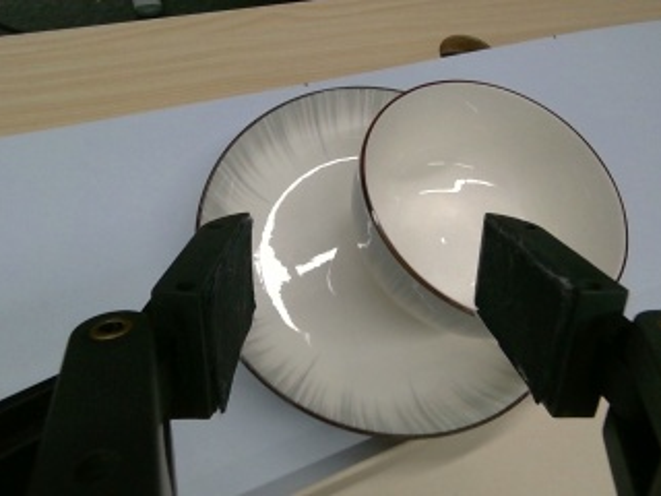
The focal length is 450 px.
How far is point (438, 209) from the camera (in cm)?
24.1
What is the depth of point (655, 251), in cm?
27.2
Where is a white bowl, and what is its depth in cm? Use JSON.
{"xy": [471, 151], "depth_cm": 22.1}
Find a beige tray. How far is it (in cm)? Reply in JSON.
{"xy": [531, 453], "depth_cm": 20.5}
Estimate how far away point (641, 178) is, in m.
0.296
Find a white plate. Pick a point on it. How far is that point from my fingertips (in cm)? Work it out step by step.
Where the fingertips would meet: pixel (374, 277), depth ≈ 11.4 cm
White plate: pixel (395, 377), depth ≈ 20.7 cm
Ahead = object depth − fingertip depth = 20.7 − 11.4 = 9.3 cm
Right of the fingertips ≈ 1.8 cm
Down from the fingertips ≈ 5.2 cm
Distance = √(ahead² + right² + down²) = √(9.3² + 1.8² + 5.2²) = 10.8 cm
